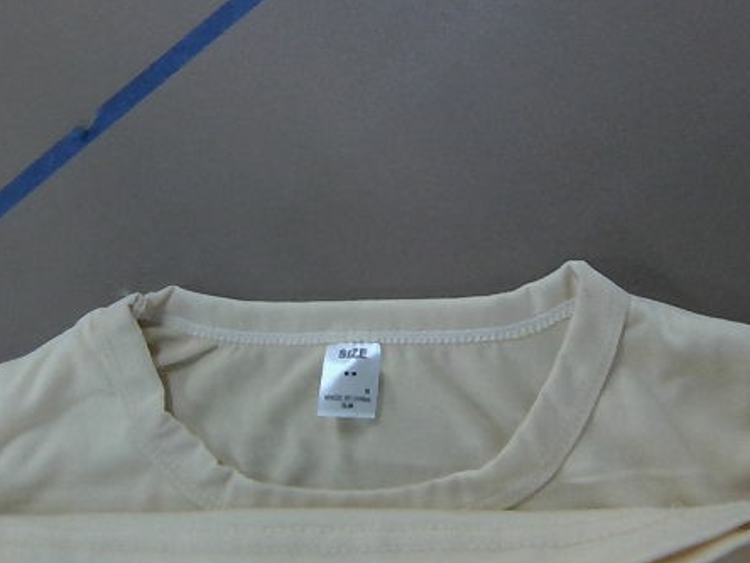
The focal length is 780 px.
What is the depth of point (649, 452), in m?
0.25
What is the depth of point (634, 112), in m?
0.28
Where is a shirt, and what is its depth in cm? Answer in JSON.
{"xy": [571, 426], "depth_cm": 25.7}
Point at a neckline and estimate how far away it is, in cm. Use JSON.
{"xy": [576, 291], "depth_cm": 26.5}
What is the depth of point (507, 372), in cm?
26.9
